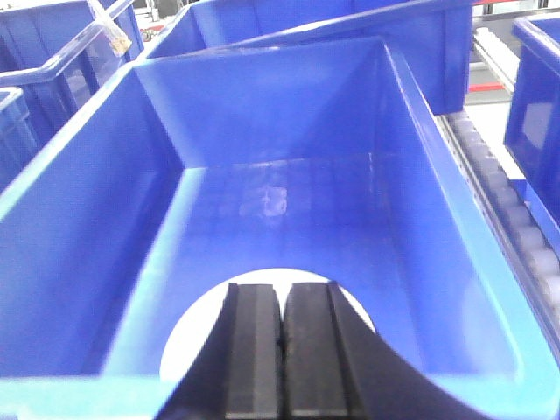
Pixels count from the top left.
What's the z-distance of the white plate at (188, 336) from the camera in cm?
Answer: 36.0 cm
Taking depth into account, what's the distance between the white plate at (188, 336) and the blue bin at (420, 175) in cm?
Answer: 23.2 cm
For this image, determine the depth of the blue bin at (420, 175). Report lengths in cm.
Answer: 35.1 cm
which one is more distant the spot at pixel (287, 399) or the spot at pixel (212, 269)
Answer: The spot at pixel (212, 269)
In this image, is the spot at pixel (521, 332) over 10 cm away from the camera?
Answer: Yes
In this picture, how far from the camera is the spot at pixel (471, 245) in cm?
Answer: 24.5 cm
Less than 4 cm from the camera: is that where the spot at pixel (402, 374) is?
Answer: No
